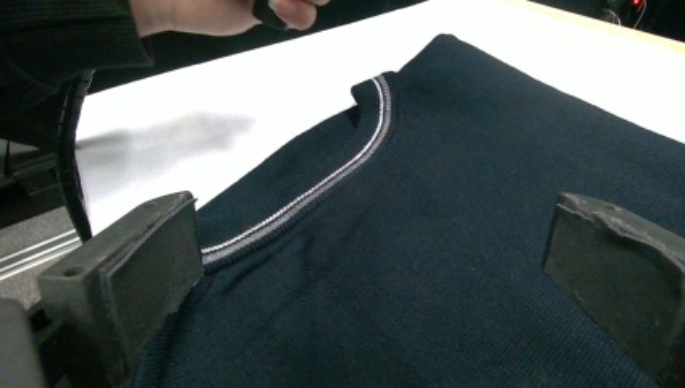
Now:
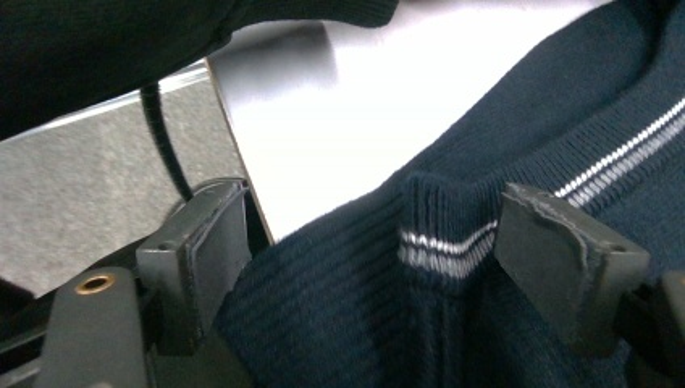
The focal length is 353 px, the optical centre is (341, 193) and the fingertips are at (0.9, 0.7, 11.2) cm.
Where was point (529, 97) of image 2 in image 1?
[275, 171]
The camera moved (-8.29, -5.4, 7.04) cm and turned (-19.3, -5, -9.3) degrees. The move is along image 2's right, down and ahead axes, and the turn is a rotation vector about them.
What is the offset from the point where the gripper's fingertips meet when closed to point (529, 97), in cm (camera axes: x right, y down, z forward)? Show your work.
Match in image 1: (275, 171)
Lens distortion: small
With the camera's turn undone = (275, 171) rotated by (19.3, 5, 9.3) degrees = (317, 37)
Disparity in x = 317 - 529 = -212 px
Pixels from centre = 317 - 341 = -24 px
Depth = (focal length * move right - pixels from centre * move ahead) / disparity = (353 * (-8.29) - (-24) * 7.04) / (-212) = (-2926.37 - (-168.96)) / (-212) = -2757.41 / (-212) = 13.0 cm
Right of the camera = (x - centre x) * depth / focal length = (529 - 341) * 13.0 / 353 = 6.9 cm
Down from the camera = (y - centre y) * depth / focal length = (97 - 193) * 13.0 / 353 = -3.5 cm
From the fingertips = (right, down, depth) - fingertips = (6.9, -3.5, 13.0) - (0.9, 0.7, 11.2) = (6.0, -4.2, 1.8) cm
Between the fingers? no
